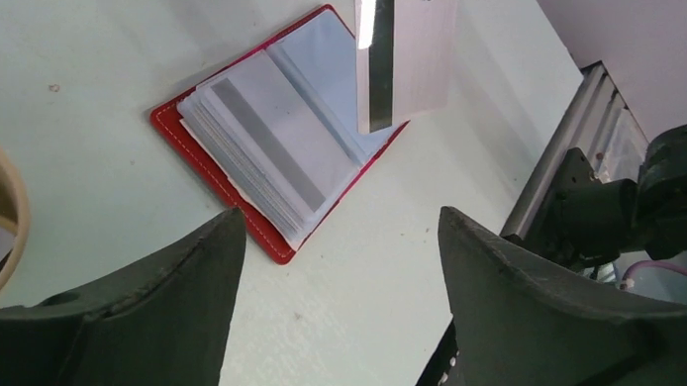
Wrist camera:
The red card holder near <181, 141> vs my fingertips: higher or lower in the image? higher
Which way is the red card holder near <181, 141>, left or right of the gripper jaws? left
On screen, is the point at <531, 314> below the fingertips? yes
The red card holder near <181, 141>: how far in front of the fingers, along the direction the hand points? roughly 2.5 in
